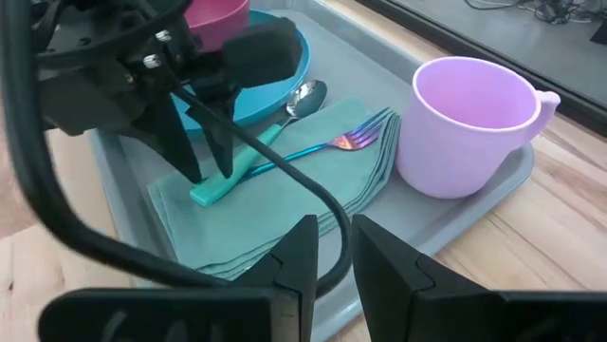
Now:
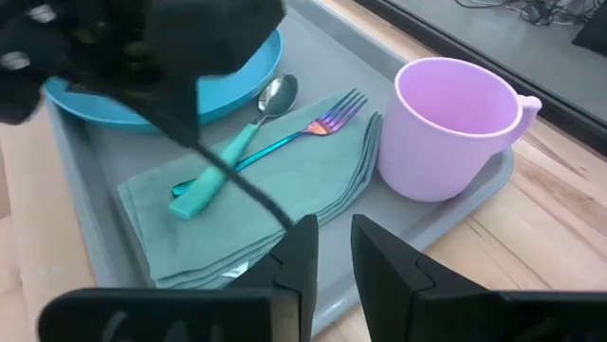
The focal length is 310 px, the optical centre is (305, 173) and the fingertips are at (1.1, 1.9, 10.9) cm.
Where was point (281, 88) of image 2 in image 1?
[310, 92]
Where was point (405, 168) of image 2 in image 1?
[424, 165]
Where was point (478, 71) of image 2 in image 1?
[494, 68]
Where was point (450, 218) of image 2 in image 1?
[471, 215]
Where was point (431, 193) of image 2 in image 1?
[451, 189]
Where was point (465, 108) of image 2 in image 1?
[482, 105]
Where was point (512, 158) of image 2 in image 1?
[532, 155]
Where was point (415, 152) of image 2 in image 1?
[435, 148]
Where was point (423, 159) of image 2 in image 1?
[442, 155]
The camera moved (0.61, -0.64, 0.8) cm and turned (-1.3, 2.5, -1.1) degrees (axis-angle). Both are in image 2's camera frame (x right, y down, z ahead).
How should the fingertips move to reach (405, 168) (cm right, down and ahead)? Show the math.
Match in image 1: (424, 165)
Lens distortion: small
Without the rotation = (424, 165) rotated by (1.3, -2.5, 1.1) degrees = (409, 160)
Parallax in y = 160 - 168 = -8 px, too small to triangulate
Depth ~ 23.8 cm
Right of the camera = (x - centre x) * depth / focal length = (405 - 305) * 23.8 / 310 = 7.7 cm
Down from the camera = (y - centre y) * depth / focal length = (168 - 173) * 23.8 / 310 = -0.4 cm
Offset = (right, down, depth) - fingertips = (7.7, -0.4, 23.8) - (1.1, 1.9, 10.9) = (6.6, -2.3, 12.9) cm
Between the fingers? no
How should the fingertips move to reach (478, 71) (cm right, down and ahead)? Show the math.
Match in image 1: (494, 68)
Lens distortion: small
Without the rotation = (494, 68) rotated by (1.3, -2.5, 1.1) degrees = (479, 66)
Parallax in y = 66 - 71 = -5 px, too small to triangulate
Depth ~ 23.5 cm
Right of the camera ~ 13.3 cm
Down from the camera ~ -7.8 cm
Offset = (right, down, depth) - fingertips = (13.3, -7.8, 23.5) - (1.1, 1.9, 10.9) = (12.2, -9.7, 12.6) cm
Between the fingers? no
